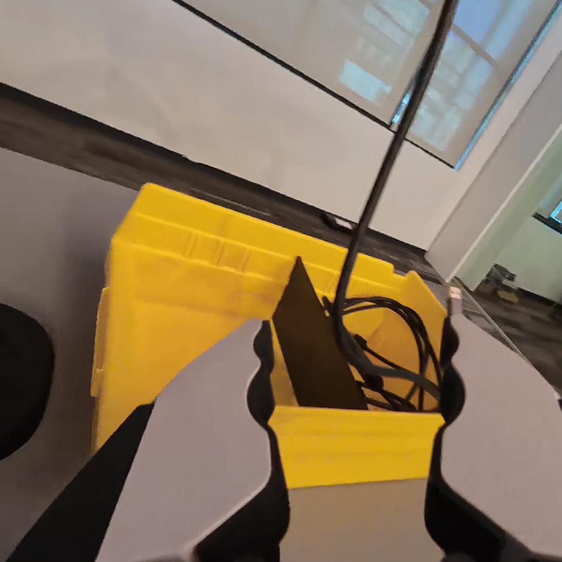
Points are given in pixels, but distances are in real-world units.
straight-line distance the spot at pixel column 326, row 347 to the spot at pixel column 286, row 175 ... 276 centimeters.
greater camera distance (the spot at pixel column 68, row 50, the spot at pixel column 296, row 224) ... The spot at pixel column 296, row 224.
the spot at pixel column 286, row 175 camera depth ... 297 centimeters.
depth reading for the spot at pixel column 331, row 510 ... 27 centimeters.
